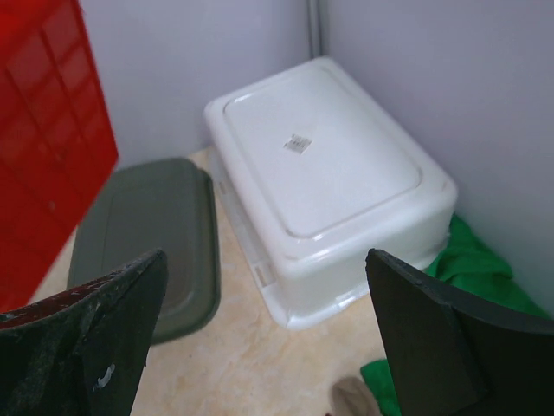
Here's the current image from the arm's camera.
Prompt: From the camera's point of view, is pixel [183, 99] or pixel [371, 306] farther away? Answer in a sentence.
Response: Of pixel [371, 306] and pixel [183, 99], the more remote from the camera is pixel [183, 99].

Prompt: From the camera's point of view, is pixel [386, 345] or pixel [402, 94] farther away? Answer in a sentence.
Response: Of pixel [402, 94] and pixel [386, 345], the more remote from the camera is pixel [402, 94].

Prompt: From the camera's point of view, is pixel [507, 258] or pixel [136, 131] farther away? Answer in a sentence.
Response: Of pixel [136, 131] and pixel [507, 258], the more remote from the camera is pixel [136, 131].

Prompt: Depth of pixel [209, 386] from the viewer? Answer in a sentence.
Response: In this image, the depth of pixel [209, 386] is roughly 48.1 centimetres.

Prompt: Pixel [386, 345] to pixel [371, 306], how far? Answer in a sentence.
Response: Going straight from pixel [386, 345] to pixel [371, 306] covers 40.3 centimetres.

